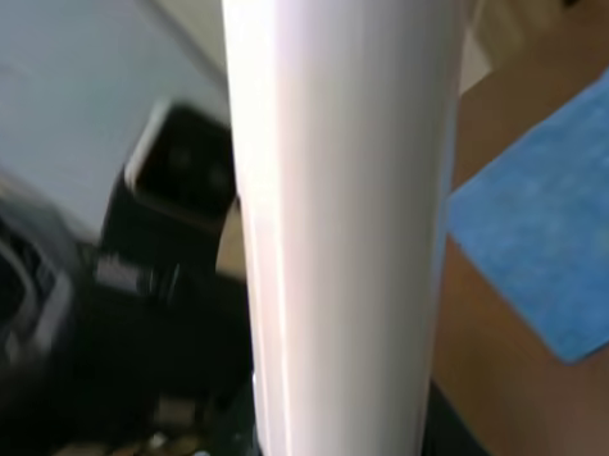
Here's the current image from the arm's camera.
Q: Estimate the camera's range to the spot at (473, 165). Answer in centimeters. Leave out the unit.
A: 59.4
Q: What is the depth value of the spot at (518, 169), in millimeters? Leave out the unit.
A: 522
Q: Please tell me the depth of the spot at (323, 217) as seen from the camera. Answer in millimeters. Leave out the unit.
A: 54
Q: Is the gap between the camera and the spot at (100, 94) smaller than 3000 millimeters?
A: Yes.
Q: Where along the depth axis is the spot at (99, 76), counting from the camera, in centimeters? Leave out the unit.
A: 131.5
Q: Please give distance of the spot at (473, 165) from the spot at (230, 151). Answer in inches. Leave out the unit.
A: 19.8
